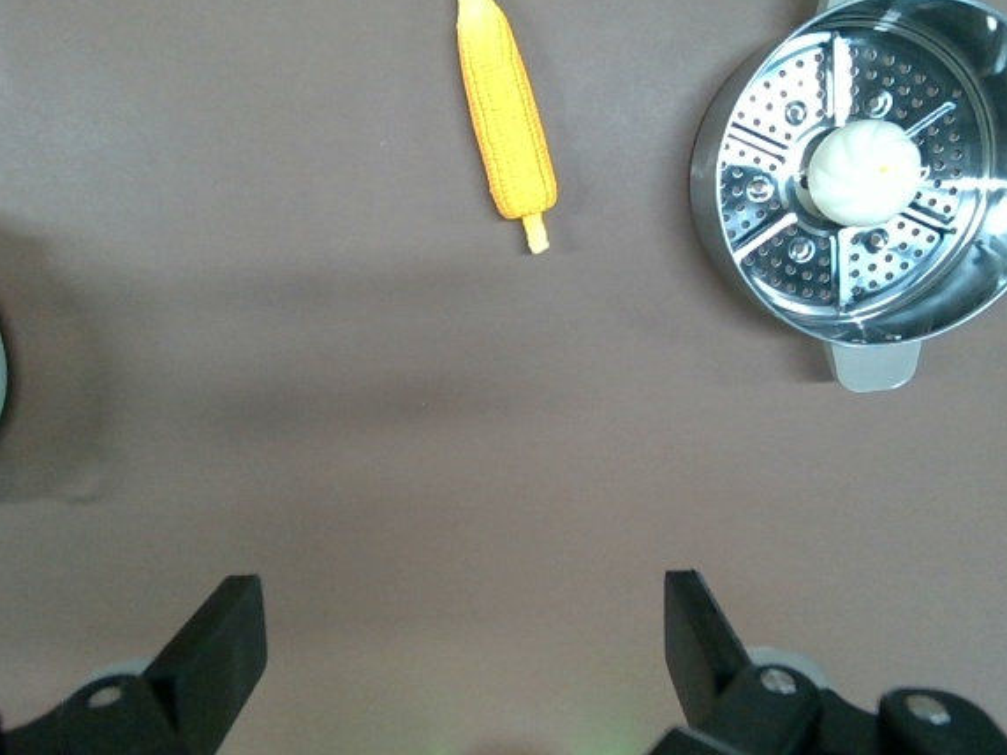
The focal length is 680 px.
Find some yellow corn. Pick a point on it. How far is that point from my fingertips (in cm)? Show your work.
Where the fingertips would meet: at (466, 583), depth ≈ 16.4 cm
Yellow corn: at (497, 85), depth ≈ 48.4 cm
Forward = object depth - fingertip depth = 48.4 - 16.4 = 32.0 cm
Right of the fingertips ≈ 0.1 cm
Down from the fingertips ≈ -23.8 cm
Distance = √(forward² + right² + down²) = √(32.0² + 0.1² + (-23.8)²) = 39.9 cm
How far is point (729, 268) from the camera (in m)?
0.498
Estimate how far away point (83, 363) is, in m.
0.580
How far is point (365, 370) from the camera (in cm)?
57.7
